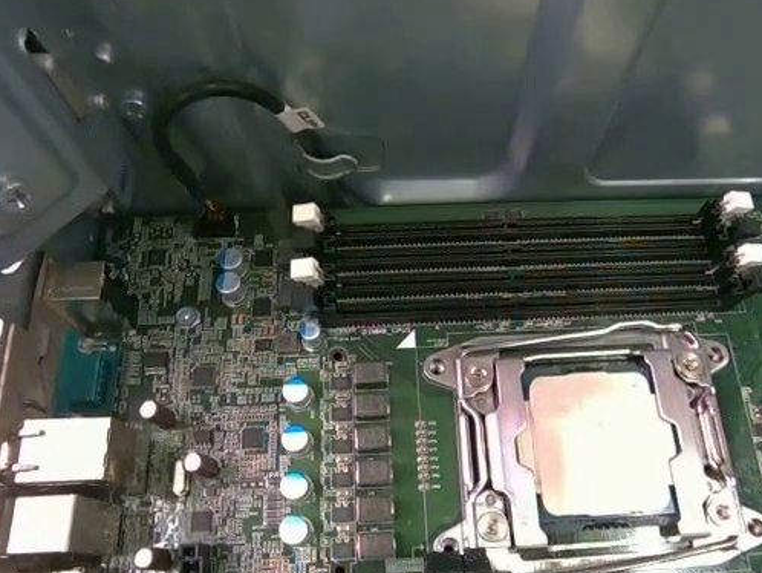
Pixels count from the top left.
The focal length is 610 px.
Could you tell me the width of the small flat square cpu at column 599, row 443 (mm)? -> The small flat square cpu at column 599, row 443: about 44 mm.
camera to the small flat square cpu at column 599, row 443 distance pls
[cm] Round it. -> Maybe 18 cm.
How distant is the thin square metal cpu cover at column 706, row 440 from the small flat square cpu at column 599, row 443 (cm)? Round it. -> About 4 cm, straight-line.
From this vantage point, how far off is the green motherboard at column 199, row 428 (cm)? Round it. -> The camera is 19 cm from the green motherboard at column 199, row 428.
